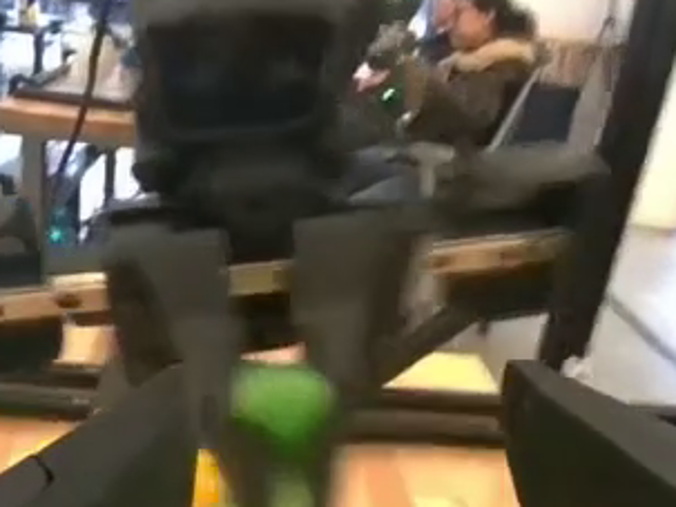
The spot at pixel (538,157) and the spot at pixel (570,412): which one is nearer to the camera? Reply in plain English. Looking at the spot at pixel (538,157) and the spot at pixel (570,412), the camera sits closer to the spot at pixel (570,412).
Give me the difference in range between the spot at pixel (648,231) and the spot at pixel (558,166), the first being farther. (Unit: inches) Reply in plain English. The additional distance from the camera to the spot at pixel (648,231), beyond the spot at pixel (558,166), is 170.2 inches.
Hey, which is nearer the camera, the spot at pixel (172,391) or the spot at pixel (349,101)? Reply in plain English. When the spot at pixel (172,391) and the spot at pixel (349,101) are compared by distance to the camera, the closer is the spot at pixel (172,391).
Estimate how far from the lens the spot at pixel (565,59) is. (Unit: inches) Reply in plain English. Relative to the camera, the spot at pixel (565,59) sits at a depth of 173.0 inches.
Estimate the distance that separates the spot at pixel (558,166) and the spot at pixel (538,157). (Unit: inches) Reply in plain English. The direct distance between the spot at pixel (558,166) and the spot at pixel (538,157) works out to 0.2 inches.
Give the 3D distance separating the spot at pixel (172,391) and the spot at pixel (570,412). (Unit: inches) Reply in plain English. The real-world distance between the spot at pixel (172,391) and the spot at pixel (570,412) is approximately 1.9 inches.
Tell me the distance between the spot at pixel (648,231) and the spot at pixel (565,59). (Unit: inches) Reply in plain English. The distance separating the spot at pixel (648,231) and the spot at pixel (565,59) is roughly 45.6 inches.
